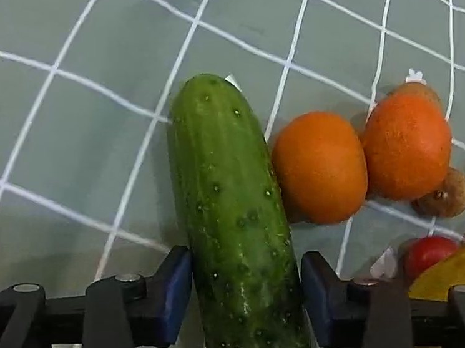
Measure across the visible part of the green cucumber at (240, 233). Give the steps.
True size ≈ 3.4 cm
Edges: (189, 244), (288, 223)
Size in pixels = √((288 - 189)² + (244 - 223)²) = 101 px
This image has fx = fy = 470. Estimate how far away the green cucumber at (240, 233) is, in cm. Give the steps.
Depth = focal length × true size / size in pixels = 470 × 3.4 / 101 = 15.8 cm
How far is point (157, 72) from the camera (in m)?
0.193
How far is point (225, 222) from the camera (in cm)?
15.0
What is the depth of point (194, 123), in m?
0.163
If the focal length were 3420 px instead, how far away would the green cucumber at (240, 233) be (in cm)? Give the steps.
Depth = focal length × true size / size in pixels = 3420 × 3.4 / 101 = 115.1 cm
